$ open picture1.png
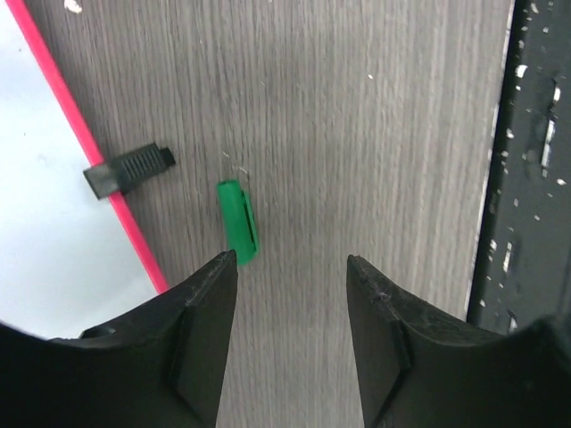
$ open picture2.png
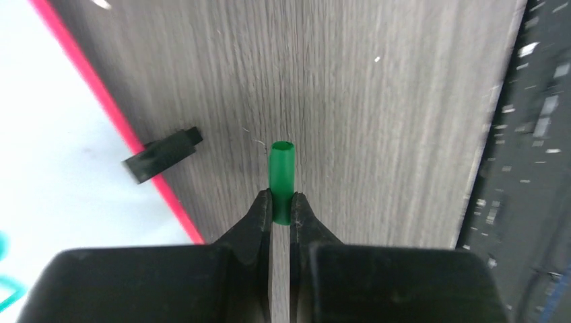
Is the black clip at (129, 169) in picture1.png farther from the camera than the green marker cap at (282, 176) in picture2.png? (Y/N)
Y

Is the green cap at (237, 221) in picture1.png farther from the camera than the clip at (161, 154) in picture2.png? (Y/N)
Y

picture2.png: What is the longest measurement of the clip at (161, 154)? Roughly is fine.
0.04 m

